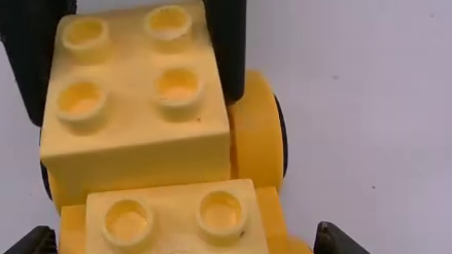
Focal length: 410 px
Judging by eye, the separate yellow block at <135, 117> is 7.6cm from the camera.
Edge to edge, the separate yellow block at <135, 117> spans 3.4cm.
